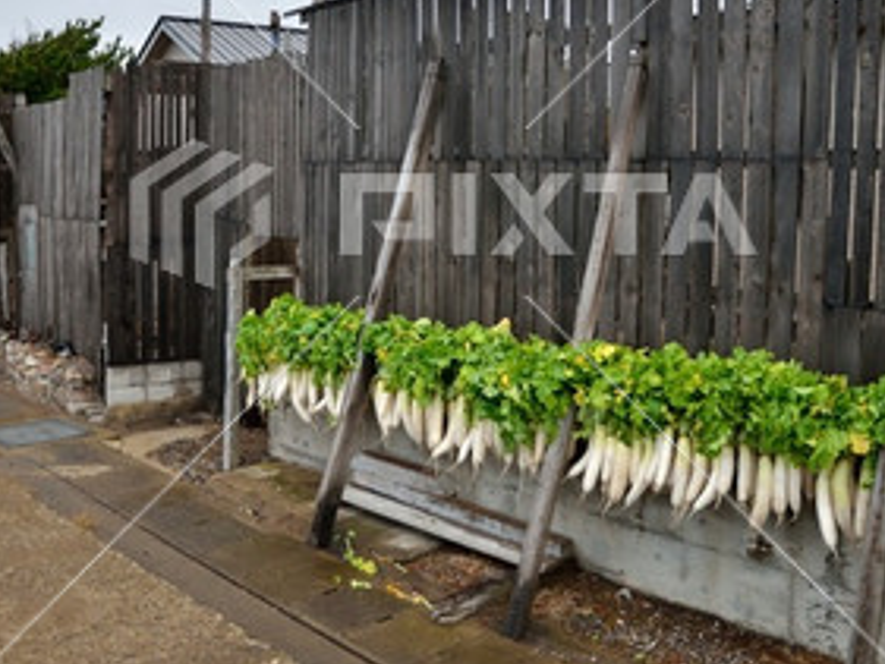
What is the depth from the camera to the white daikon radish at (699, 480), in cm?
455.7
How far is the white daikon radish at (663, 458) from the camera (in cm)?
465.2
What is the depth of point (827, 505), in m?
4.145
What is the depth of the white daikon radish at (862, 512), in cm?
407.8
